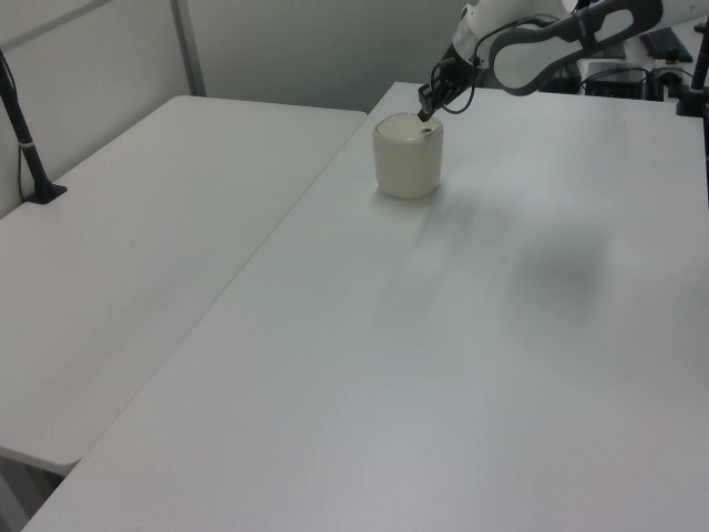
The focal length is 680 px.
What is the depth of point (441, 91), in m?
1.23
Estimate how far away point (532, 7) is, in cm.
105.7
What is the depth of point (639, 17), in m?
0.91
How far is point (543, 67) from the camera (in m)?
1.00
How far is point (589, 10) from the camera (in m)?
0.94
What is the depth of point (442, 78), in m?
1.21
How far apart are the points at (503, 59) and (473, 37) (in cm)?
12.6
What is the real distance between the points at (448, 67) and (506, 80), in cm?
18.4
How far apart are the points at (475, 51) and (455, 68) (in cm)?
5.5
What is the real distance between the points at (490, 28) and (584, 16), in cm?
18.9
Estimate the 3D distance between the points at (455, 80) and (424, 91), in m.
0.06
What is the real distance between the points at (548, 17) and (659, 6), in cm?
19.2
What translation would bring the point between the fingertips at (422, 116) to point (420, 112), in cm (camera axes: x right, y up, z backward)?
-0.6, 0.4, 2.0
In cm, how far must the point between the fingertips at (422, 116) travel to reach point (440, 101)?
7.6
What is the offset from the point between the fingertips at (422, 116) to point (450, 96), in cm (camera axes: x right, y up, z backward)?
4.6, 2.4, 5.9
